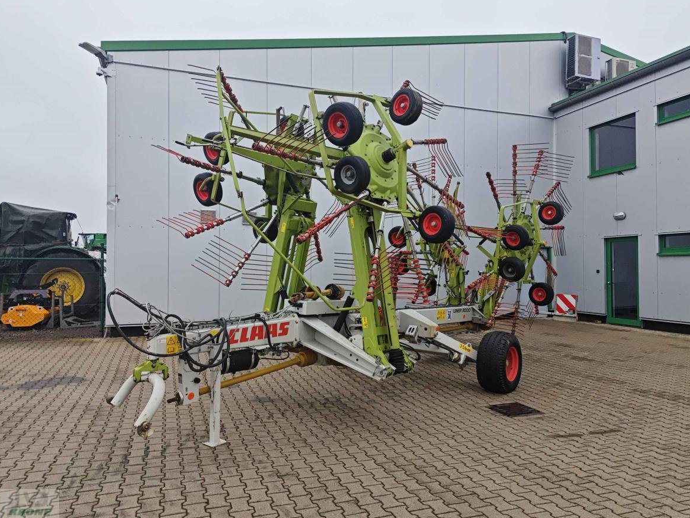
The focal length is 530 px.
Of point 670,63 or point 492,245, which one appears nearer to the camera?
point 670,63

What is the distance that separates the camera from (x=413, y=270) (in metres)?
6.33

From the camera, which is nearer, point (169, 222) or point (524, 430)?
point (524, 430)

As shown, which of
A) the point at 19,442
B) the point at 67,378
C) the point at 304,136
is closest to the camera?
the point at 19,442

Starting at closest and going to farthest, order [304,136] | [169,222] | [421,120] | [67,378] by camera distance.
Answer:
[304,136], [67,378], [169,222], [421,120]

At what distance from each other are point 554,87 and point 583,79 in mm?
760

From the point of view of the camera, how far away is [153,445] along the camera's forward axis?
4.63m

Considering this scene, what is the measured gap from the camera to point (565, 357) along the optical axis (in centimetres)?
898

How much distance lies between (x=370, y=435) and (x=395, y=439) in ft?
0.89

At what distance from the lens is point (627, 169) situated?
12716 millimetres

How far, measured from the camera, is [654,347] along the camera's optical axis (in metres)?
9.84

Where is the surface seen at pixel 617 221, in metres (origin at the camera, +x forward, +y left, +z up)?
(13.02, -6.79, 0.93)

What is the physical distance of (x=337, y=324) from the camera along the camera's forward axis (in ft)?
19.1

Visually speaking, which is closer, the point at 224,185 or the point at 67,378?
the point at 67,378

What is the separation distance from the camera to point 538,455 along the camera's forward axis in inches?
173

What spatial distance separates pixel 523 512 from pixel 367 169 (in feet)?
10.4

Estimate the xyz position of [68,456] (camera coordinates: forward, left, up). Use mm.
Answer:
(4372, 2265, -1623)

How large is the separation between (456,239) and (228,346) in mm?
4700

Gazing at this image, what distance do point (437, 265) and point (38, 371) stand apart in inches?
248

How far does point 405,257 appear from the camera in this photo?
641cm

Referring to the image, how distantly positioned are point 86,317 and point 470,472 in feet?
37.1

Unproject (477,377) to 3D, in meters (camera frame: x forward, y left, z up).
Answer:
(6.49, -1.65, -1.46)

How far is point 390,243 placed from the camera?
859cm
